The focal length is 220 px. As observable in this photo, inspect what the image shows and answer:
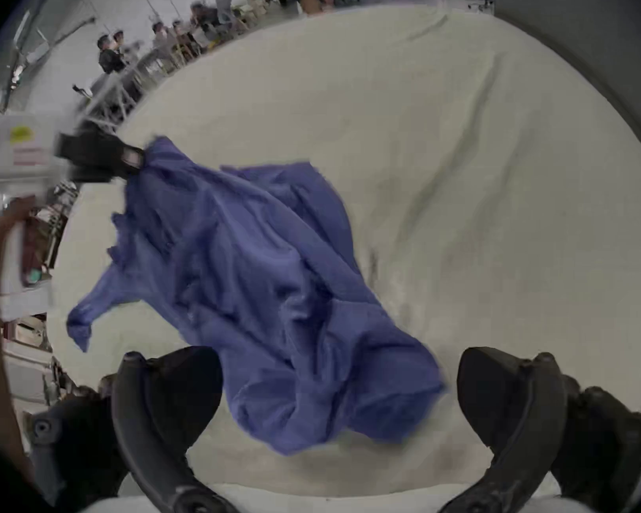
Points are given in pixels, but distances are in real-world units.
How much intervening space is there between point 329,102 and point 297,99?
60 mm

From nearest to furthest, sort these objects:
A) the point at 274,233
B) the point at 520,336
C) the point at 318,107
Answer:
the point at 520,336, the point at 274,233, the point at 318,107

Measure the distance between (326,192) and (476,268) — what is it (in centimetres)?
15.4

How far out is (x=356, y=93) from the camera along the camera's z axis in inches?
10.49

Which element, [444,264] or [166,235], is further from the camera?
[166,235]

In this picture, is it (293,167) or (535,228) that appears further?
(293,167)

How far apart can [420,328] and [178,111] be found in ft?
2.304

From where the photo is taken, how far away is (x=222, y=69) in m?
0.502

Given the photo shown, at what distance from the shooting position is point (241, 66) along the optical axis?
0.455 meters

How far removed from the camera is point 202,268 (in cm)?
21.4

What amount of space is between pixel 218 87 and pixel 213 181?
15.61 inches

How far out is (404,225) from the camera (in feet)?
0.591

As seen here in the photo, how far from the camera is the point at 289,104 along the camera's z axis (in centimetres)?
29.6

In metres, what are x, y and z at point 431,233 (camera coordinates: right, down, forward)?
(0.092, -0.018, 0.171)

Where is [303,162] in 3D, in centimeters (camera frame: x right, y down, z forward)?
(-2.0, -10.6, 23.9)

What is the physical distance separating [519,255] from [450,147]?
0.438 feet

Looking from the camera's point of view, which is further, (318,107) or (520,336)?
(318,107)

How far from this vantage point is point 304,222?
209mm

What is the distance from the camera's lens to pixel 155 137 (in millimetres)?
428

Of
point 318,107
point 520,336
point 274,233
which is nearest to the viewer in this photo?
point 520,336

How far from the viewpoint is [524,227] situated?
0.146 metres

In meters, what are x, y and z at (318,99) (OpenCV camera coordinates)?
(-0.006, -0.234, 0.283)

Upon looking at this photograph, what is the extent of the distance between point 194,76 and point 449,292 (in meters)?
1.007
